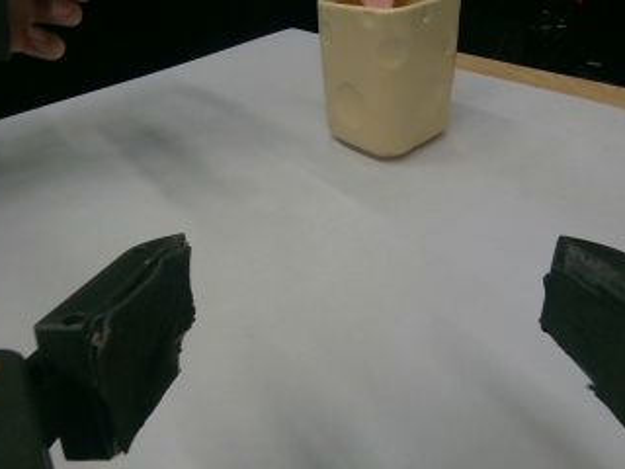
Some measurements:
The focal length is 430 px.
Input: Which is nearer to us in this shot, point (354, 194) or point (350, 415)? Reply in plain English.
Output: Point (350, 415), it seems.
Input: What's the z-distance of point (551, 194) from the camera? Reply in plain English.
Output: Looks like 276 mm.
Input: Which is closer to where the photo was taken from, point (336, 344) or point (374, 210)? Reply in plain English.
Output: That would be point (336, 344).
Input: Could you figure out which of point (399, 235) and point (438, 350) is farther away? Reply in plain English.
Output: The farther one is point (399, 235).
